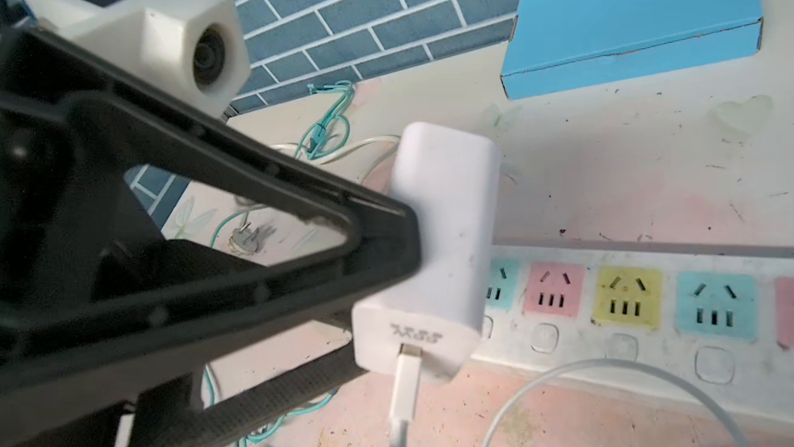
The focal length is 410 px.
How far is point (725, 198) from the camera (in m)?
0.269
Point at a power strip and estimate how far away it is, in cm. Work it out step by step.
Pixel: (780, 331)
Opposite edges: (739, 416), (766, 257)
Span in the image = √((766 - 739)² + (416 - 257)²) = 161 px
True span ≈ 7.8 cm
Depth = focal length · true span / span in the image = 410 · 7.8 / 161 = 19.9 cm
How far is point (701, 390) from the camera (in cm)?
19.9
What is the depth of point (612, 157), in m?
0.323
